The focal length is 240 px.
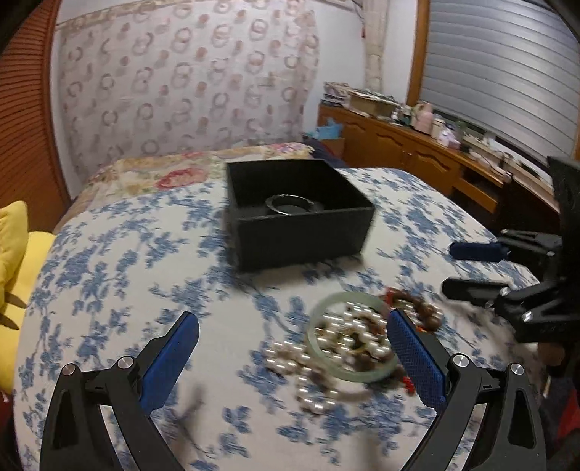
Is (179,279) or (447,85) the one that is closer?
(179,279)

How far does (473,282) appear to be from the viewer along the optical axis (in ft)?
0.409

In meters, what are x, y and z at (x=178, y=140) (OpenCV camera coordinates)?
(-0.961, -0.828, 1.744)

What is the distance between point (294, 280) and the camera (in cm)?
20.5

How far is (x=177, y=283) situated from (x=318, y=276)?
128 mm

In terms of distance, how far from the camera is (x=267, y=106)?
189.8 centimetres

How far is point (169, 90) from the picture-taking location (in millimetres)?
1453

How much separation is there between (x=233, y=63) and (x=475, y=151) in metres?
2.015

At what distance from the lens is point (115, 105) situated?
4.213 feet

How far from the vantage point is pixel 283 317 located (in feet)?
0.570

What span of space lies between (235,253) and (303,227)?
7.7 cm

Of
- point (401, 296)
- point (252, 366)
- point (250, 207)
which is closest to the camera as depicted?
point (252, 366)

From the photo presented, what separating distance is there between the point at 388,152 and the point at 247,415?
174.2 centimetres

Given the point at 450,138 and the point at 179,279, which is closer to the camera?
the point at 179,279

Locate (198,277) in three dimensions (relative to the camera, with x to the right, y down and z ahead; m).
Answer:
(-0.083, 0.037, 0.198)

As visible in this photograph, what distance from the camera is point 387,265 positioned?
0.758 feet

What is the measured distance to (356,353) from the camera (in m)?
0.138

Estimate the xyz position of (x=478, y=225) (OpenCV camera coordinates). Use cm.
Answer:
(35.0, -2.4, 33.3)

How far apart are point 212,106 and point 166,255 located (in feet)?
6.395

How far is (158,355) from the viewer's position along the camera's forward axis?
0.230 feet

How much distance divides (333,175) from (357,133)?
1728 millimetres

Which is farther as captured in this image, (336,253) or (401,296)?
(336,253)

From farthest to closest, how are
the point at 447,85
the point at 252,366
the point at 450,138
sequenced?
the point at 447,85 > the point at 450,138 > the point at 252,366
